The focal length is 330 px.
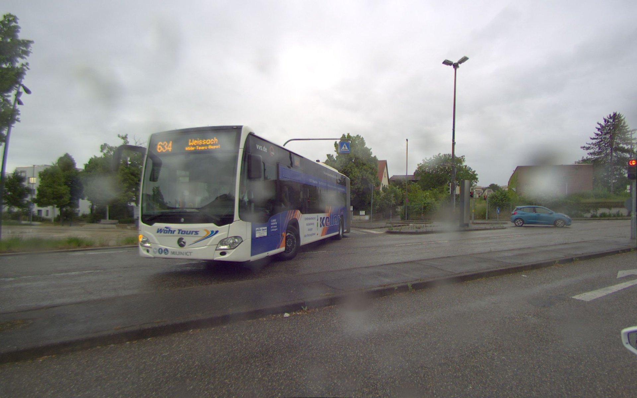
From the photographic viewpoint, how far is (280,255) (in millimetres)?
8722

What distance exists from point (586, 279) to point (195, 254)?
7.67 m

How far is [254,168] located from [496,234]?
13.0m

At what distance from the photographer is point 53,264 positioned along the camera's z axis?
7.55 metres

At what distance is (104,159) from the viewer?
117ft

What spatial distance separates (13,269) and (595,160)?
286ft

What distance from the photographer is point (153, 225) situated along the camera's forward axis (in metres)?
6.87

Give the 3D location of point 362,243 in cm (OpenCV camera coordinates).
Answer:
(146, 143, 1156)

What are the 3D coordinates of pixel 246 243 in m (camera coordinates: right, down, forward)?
(-1.49, 0.81, 6.48)

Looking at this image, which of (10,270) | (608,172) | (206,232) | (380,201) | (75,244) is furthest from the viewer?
(608,172)

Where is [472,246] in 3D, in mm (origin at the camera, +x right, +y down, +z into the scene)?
(5112, 1463, 10994)

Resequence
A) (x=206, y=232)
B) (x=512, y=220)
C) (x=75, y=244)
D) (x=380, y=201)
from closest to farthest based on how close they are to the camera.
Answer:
(x=206, y=232), (x=75, y=244), (x=512, y=220), (x=380, y=201)

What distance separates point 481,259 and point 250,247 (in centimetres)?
531

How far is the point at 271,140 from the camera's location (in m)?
6.69

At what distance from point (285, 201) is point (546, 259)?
6.54 metres

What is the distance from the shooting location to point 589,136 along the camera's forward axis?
219ft

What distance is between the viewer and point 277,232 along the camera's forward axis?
750 centimetres

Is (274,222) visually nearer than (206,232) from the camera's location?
No

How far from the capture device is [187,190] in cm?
663

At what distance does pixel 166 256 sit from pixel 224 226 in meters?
1.29

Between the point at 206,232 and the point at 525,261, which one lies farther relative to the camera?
the point at 525,261

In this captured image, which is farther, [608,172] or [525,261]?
[608,172]

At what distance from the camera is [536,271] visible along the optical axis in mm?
7083
